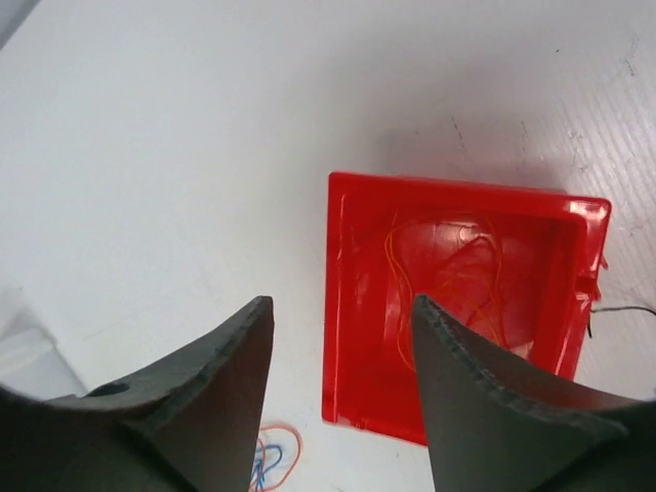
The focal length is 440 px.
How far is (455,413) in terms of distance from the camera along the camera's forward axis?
0.288 feet

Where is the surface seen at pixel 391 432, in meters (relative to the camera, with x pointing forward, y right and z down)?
(0.253, 0.037, 0.108)

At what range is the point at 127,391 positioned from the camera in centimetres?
7.2

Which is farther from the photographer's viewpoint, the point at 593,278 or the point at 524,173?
the point at 524,173

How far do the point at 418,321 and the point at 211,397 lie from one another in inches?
2.74

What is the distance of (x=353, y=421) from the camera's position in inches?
10.21

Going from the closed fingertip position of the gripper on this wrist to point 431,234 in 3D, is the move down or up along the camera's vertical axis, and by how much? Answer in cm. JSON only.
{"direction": "up", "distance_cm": 2.7}

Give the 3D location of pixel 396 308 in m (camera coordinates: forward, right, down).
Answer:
(0.298, 0.046, 0.042)

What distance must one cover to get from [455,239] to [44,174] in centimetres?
37.6

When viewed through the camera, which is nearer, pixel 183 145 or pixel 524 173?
pixel 524 173

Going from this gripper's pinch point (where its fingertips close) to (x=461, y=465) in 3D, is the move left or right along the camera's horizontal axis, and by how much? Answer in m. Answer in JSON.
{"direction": "right", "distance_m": 0.021}

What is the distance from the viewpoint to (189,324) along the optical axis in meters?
0.386

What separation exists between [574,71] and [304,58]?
157 millimetres

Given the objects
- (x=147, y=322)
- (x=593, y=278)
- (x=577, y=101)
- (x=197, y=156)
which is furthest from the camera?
(x=147, y=322)

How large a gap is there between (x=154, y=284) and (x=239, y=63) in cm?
20.3

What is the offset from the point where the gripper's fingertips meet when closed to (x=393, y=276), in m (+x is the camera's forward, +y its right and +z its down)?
(0.144, 0.039, 0.001)

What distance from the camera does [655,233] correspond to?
225 mm

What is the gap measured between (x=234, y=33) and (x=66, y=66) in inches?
6.65

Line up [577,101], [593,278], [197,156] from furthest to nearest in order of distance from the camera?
[197,156] > [577,101] > [593,278]

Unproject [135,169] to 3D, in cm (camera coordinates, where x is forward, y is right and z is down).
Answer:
(36.8, -15.7, -6.2)

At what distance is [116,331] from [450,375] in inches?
16.16

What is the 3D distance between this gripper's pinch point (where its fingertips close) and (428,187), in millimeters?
74

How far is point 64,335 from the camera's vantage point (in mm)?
467

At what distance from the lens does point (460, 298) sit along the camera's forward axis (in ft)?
0.909

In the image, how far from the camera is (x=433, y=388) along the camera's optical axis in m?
0.110

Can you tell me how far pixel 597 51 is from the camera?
0.217m

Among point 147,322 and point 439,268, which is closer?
point 439,268
